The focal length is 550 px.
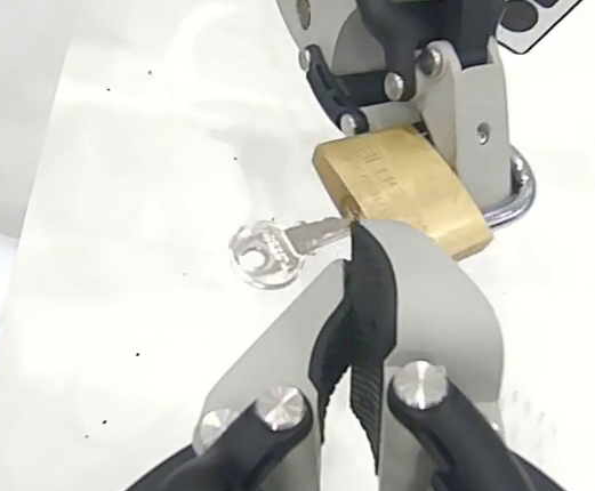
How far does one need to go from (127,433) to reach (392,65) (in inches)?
10.12

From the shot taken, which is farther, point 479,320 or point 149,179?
point 149,179

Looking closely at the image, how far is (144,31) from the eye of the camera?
16.97 inches

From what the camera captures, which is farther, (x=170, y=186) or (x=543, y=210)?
(x=170, y=186)

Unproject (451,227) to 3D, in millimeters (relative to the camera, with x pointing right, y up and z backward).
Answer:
(42, 5, -143)

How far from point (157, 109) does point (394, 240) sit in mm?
335

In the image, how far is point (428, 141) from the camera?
0.522 feet

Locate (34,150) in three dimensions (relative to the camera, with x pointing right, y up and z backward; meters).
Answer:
(-0.624, 0.230, -1.322)

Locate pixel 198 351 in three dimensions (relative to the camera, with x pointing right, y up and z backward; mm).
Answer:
(-57, -63, -326)

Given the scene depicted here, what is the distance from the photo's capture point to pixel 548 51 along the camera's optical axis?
38.7cm

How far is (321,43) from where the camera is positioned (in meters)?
0.183

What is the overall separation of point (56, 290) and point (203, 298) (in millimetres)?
97

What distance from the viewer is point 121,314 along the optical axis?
1.117 feet

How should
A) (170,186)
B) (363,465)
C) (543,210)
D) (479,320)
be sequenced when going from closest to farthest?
(479,320) < (363,465) < (543,210) < (170,186)

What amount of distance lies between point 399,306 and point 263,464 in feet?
0.113

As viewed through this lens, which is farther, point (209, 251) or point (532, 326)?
point (209, 251)

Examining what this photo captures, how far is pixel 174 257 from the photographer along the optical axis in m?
0.352

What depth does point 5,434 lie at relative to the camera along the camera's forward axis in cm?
31.9

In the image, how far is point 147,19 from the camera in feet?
1.429

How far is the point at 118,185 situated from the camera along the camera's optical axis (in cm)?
37.8

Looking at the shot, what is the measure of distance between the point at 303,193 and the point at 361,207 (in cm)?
21.8

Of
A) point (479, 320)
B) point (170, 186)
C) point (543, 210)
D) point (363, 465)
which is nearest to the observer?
point (479, 320)

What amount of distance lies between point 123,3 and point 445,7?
37.3cm
